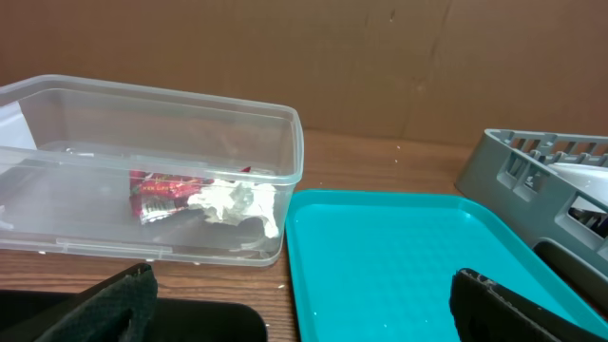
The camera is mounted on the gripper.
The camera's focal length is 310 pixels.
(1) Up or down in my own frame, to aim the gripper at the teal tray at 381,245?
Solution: Down
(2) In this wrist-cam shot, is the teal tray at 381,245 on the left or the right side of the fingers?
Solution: Right
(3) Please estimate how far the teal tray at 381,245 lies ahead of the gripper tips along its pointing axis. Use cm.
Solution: 22 centimetres
